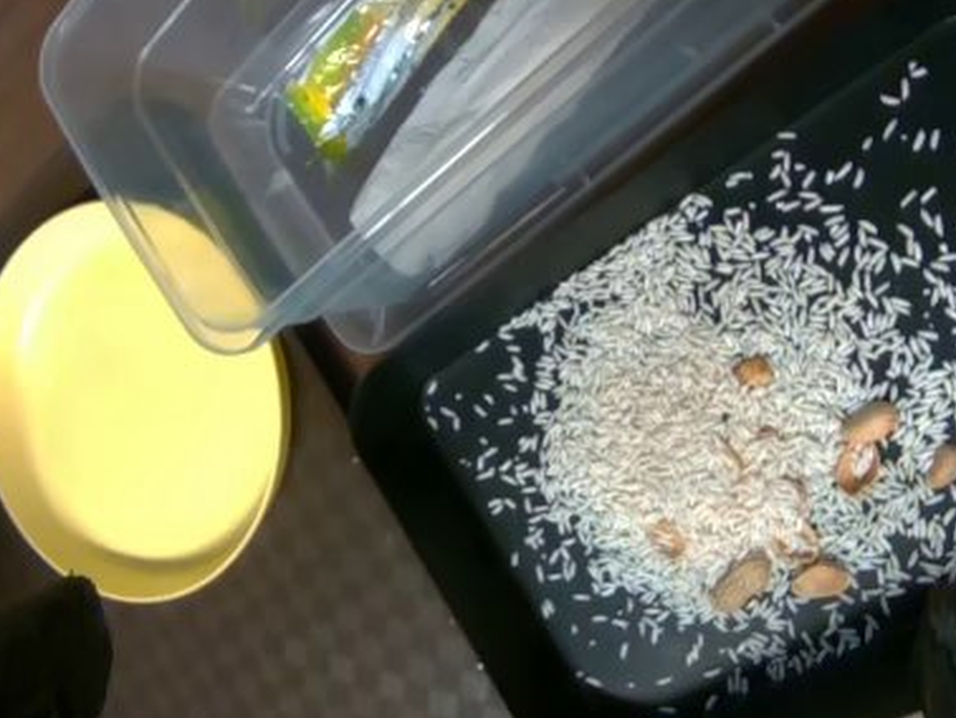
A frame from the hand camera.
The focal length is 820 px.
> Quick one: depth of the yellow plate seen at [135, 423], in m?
0.396 m.
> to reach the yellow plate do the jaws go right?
No.
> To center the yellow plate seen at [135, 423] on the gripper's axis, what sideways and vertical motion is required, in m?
Left: 0.179 m, then down: 0.124 m.
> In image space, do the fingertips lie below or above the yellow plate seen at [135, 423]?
Below.
